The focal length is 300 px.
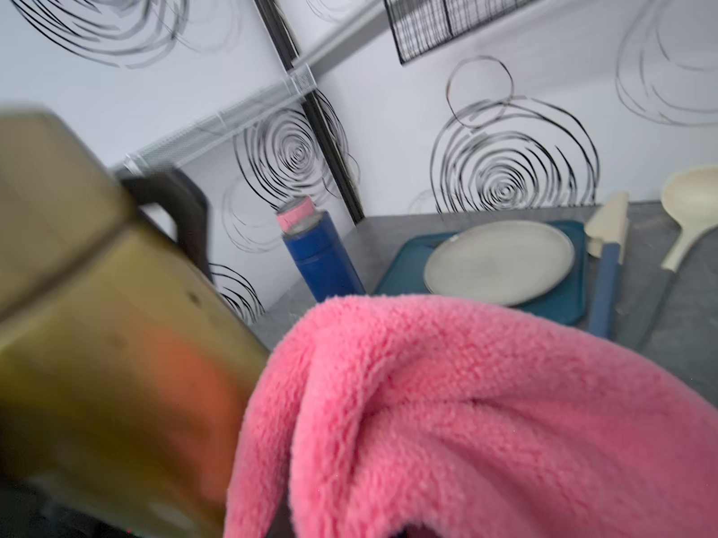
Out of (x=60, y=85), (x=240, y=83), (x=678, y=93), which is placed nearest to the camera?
(x=678, y=93)

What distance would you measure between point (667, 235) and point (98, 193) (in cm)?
57.4

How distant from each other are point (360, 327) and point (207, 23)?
844 mm

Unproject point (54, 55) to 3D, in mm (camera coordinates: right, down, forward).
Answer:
(-529, -345, 478)

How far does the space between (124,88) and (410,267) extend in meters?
0.643

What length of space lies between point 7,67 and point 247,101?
15.23 inches

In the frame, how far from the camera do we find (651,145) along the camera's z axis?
47.8 cm

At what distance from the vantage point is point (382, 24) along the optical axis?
2.008ft

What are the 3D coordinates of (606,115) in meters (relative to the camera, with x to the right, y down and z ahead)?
(0.375, -0.219, 0.491)

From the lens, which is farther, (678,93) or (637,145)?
(637,145)

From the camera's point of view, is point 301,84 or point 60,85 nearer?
point 60,85

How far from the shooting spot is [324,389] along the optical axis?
0.206ft

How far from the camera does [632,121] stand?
0.477 meters

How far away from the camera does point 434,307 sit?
2.89 inches

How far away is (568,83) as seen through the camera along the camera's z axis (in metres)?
0.498

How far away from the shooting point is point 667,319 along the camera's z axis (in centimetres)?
33.7

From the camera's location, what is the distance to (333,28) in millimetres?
642

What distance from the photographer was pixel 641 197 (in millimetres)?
517

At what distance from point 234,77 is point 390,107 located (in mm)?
374

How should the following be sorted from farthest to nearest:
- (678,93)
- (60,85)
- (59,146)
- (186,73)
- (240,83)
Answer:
(240,83), (186,73), (60,85), (678,93), (59,146)

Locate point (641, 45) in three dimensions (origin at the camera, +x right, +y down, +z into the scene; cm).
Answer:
(37.3, -27.7, 43.0)

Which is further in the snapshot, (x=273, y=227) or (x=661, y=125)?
(x=273, y=227)
